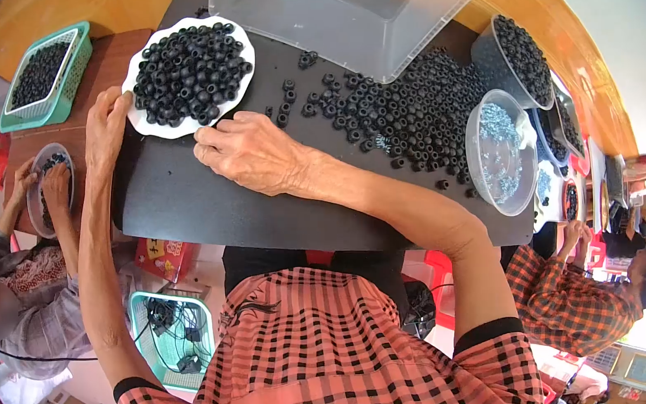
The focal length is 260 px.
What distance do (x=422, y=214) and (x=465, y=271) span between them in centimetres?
8.0

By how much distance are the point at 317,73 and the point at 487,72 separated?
0.347 meters

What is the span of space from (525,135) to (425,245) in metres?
0.395

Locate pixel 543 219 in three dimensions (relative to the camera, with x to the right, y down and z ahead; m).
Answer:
(0.707, 0.054, 0.590)

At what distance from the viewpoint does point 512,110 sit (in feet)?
1.318

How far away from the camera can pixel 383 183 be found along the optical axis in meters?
0.262

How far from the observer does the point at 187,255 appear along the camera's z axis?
87.4 cm

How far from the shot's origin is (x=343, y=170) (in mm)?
263

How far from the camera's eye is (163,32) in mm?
246

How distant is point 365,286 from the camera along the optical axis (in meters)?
0.432

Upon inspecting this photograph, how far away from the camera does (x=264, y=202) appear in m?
0.376

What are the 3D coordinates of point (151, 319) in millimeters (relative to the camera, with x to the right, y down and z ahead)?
(-630, 424, 699)

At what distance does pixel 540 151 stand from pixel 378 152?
23.01 inches

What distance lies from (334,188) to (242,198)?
166mm

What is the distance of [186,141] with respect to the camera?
0.274 metres

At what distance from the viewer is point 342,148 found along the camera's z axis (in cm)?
34.7

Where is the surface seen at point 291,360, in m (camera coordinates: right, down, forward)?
(-0.034, 0.162, 0.223)
